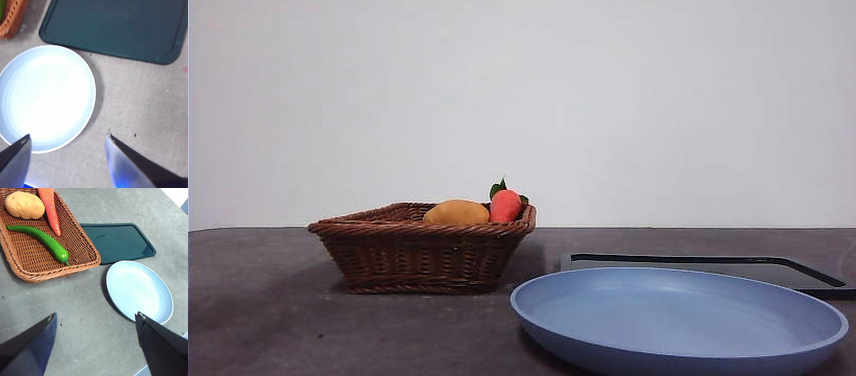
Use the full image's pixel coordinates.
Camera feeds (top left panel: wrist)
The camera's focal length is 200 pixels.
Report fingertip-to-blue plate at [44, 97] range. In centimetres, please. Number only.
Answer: 24.5
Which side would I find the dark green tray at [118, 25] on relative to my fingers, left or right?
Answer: right
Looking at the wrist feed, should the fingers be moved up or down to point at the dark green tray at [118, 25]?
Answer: up
